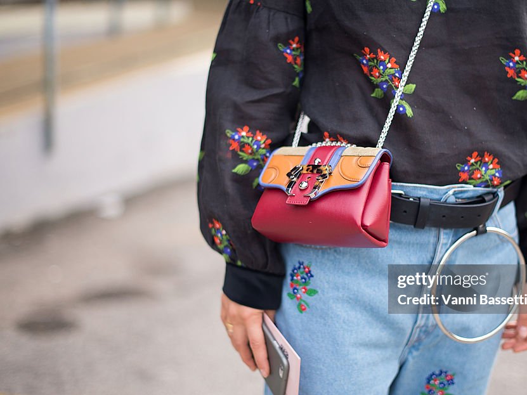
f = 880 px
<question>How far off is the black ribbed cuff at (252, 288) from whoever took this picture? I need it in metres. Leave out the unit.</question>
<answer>1.192</answer>
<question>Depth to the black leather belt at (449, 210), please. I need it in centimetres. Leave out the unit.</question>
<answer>116.5</answer>
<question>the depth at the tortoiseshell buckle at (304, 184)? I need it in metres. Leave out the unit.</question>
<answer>1.111</answer>
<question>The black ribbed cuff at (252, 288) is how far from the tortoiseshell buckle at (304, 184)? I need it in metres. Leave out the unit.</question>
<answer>0.175</answer>
